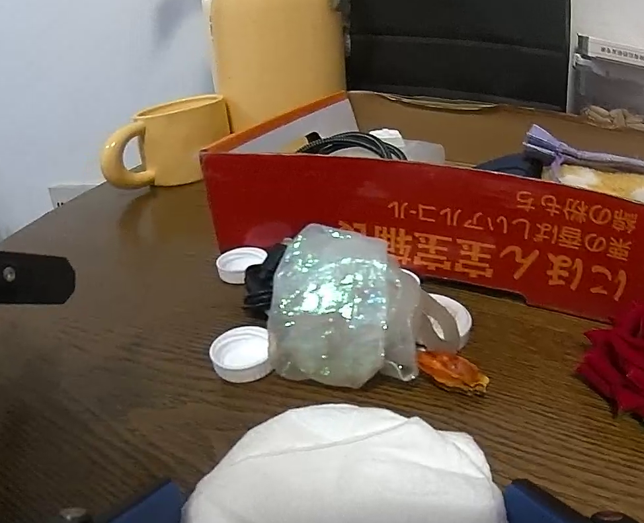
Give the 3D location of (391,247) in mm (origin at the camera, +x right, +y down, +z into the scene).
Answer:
(36, -8, 259)

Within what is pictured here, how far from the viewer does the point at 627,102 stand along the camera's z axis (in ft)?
1.371

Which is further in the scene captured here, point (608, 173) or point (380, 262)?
point (608, 173)

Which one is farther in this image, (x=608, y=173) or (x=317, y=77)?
(x=317, y=77)

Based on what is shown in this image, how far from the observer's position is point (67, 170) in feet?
3.750

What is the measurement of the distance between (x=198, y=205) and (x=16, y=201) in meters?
1.278

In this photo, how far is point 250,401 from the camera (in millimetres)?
193

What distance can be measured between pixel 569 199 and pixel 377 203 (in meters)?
0.095

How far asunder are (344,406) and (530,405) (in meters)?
0.090

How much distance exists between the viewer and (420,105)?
43.3cm

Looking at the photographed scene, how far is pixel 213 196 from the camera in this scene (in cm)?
29.2

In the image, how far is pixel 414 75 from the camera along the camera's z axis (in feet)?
1.779

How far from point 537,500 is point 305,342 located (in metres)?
0.101

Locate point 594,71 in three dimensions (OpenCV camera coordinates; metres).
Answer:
(0.264, -0.207, 0.416)

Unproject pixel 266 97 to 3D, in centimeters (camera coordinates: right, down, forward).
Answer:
(-5.6, -16.8, 47.7)

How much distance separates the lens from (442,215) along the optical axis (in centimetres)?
23.6

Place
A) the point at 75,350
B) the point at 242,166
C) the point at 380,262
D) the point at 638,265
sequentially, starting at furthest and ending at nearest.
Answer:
the point at 242,166 > the point at 75,350 > the point at 638,265 > the point at 380,262

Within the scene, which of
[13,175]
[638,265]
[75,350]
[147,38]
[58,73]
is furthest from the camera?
[13,175]

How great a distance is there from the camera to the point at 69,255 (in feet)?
1.168

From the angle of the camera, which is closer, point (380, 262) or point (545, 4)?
point (380, 262)

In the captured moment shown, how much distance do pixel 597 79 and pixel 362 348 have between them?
1.429 feet

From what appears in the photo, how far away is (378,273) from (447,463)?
0.074 m

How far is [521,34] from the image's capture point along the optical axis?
458mm
